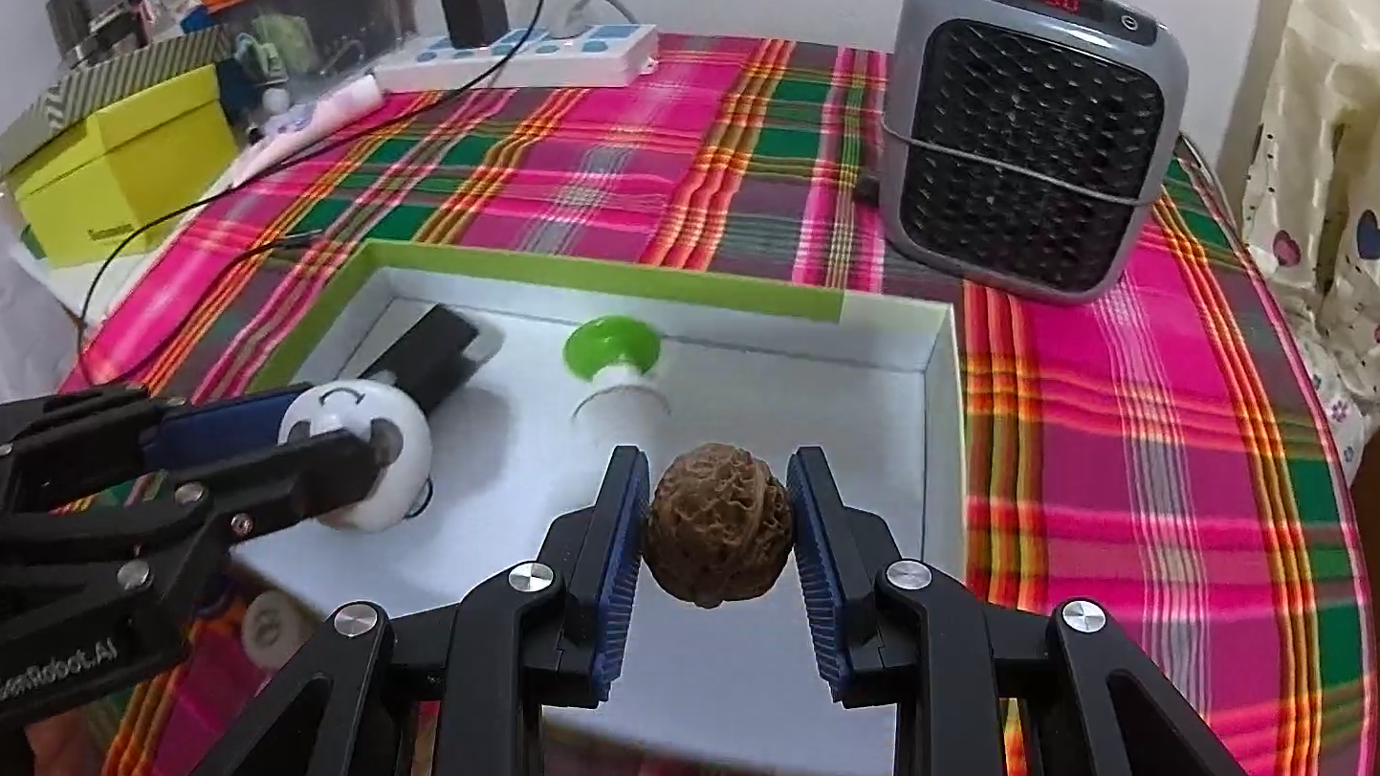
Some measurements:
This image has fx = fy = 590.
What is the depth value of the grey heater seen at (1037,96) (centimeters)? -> I'd estimate 17 centimeters.
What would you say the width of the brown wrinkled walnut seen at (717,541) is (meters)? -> 0.03 meters
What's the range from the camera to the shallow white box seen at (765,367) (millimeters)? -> The shallow white box seen at (765,367) sits about 214 millimeters away.
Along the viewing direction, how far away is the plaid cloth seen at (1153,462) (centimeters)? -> That's 17 centimeters.
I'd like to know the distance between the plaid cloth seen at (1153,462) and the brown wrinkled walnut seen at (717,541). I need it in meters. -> roughly 0.19 meters
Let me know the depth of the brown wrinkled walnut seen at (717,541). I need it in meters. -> 0.10 meters or so.
